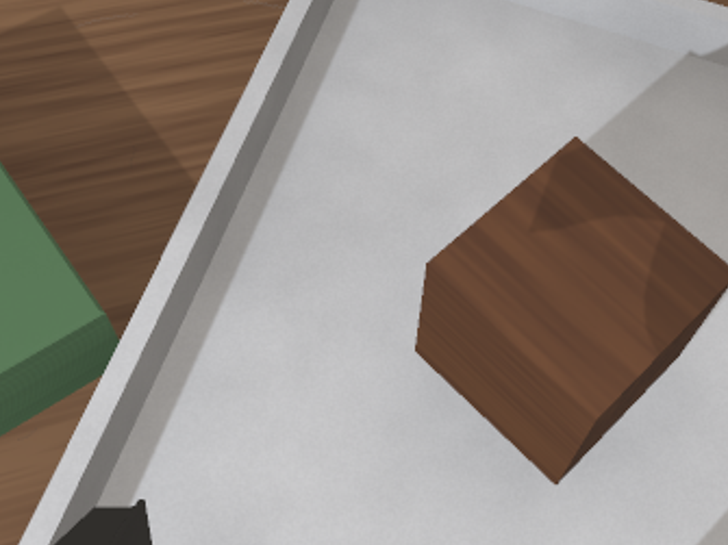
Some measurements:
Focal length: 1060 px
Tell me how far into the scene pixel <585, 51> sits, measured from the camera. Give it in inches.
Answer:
Around 11.3 inches
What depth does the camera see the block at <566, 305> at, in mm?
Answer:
Around 202 millimetres
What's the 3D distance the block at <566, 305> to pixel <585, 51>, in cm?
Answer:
Around 11.0 centimetres
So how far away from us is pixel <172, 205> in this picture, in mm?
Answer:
Around 266 millimetres
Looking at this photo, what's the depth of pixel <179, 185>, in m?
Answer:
Around 0.269 metres
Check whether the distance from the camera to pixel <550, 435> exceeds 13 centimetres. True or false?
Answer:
True
